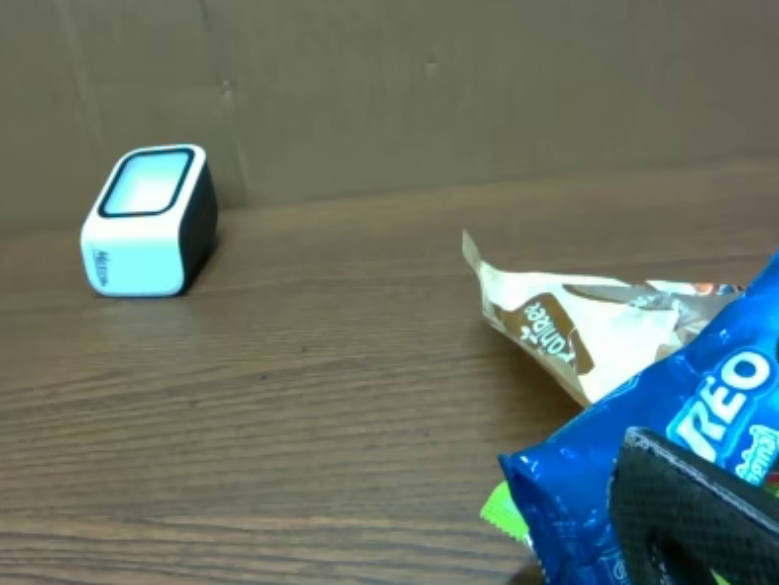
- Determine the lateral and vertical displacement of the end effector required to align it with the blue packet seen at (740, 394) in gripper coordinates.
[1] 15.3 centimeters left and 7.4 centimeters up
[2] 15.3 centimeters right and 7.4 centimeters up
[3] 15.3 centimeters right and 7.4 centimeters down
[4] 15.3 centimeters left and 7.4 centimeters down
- 3
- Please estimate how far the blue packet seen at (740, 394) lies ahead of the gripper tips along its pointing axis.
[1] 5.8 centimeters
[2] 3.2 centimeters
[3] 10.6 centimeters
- 3
